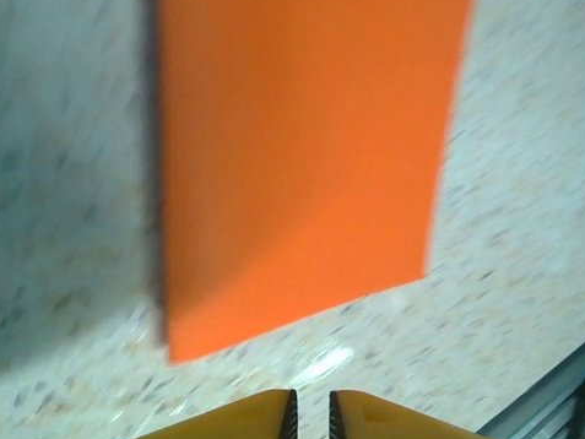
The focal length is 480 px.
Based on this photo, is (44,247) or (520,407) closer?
(44,247)

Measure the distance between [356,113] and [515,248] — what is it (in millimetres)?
119

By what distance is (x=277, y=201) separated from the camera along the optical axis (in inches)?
4.84

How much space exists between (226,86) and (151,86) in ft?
0.05

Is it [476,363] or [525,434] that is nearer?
[476,363]

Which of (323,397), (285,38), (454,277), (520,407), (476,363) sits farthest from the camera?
(520,407)

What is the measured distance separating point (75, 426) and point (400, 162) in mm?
112

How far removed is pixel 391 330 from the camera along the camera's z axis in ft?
0.56

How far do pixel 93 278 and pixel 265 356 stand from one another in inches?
2.23

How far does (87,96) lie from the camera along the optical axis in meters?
0.09

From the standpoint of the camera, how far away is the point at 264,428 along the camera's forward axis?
0.07 meters

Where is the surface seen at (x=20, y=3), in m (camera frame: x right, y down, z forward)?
(-0.045, -0.036, 0.081)

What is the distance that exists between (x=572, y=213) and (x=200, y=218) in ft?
0.65

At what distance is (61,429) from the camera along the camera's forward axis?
0.11m

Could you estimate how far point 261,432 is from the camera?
2.74 inches

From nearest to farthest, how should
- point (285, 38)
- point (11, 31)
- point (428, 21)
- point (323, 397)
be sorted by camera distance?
point (11, 31)
point (285, 38)
point (428, 21)
point (323, 397)

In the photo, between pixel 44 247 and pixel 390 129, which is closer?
pixel 44 247

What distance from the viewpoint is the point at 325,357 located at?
0.15m

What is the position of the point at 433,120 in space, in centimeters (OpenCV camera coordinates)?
(4.4, -3.1, 14.9)

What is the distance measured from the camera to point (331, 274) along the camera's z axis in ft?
0.47

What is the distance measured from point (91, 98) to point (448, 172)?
0.12m

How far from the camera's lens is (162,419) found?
0.404 feet

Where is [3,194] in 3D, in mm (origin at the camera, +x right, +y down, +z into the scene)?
(-53, -5, 88)
